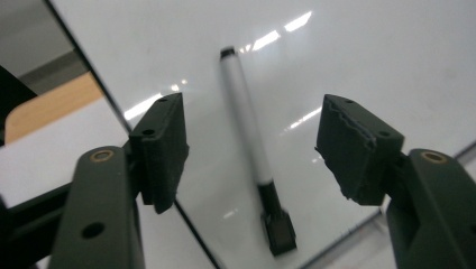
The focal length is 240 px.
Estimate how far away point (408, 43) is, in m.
0.161
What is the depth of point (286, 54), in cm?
14.4
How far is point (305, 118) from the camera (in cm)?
14.8
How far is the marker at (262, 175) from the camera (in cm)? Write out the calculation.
Real size ≈ 12.1 cm
Edges: (226, 49), (285, 251)
Apparent size = √((285 - 226)² + (251 - 49)²) = 210 px
Distance = focal length × real size / apparent size = 240 × 12.1 / 210 = 13.8 cm
